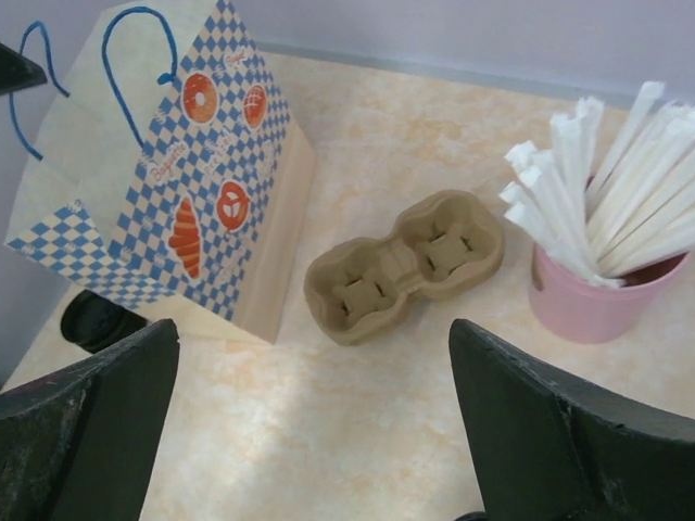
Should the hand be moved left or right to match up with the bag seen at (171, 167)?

left

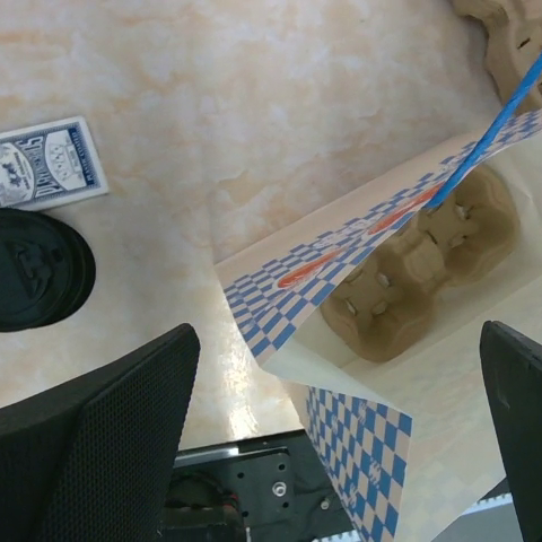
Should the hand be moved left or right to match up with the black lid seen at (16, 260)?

left

